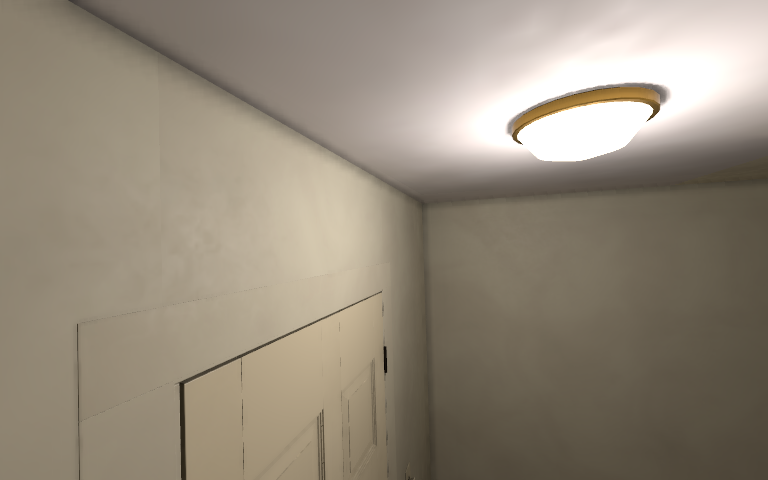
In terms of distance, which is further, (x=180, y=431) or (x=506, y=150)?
(x=506, y=150)

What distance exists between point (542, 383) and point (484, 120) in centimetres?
152.8

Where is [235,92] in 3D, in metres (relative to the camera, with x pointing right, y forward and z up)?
(-0.223, 0.471, 0.222)

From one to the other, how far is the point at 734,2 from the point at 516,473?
2.011 m

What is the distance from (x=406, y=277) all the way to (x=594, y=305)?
952 millimetres

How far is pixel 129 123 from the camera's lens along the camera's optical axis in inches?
13.32

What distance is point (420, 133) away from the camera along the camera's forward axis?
67.0 centimetres

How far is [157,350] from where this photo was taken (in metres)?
0.357

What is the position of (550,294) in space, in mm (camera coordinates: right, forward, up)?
(852, 1605, -279)

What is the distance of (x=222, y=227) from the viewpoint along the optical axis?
451 mm

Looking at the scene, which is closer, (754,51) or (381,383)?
(754,51)

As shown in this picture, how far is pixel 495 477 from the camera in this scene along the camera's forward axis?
1682mm

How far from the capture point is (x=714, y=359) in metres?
1.395

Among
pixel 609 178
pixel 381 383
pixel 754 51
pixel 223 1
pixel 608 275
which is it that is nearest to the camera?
pixel 223 1

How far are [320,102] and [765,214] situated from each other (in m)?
1.932

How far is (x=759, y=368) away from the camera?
134.7cm

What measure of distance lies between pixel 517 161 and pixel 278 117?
27.15 inches

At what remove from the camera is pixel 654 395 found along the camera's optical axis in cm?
146.4

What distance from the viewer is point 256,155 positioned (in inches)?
20.62

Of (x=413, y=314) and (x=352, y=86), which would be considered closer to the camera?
(x=352, y=86)

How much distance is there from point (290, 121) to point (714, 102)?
76.5cm

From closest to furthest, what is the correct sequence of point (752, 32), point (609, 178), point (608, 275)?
point (752, 32)
point (609, 178)
point (608, 275)

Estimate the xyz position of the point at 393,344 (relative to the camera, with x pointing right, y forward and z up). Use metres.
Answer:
(0.037, 1.207, -0.402)
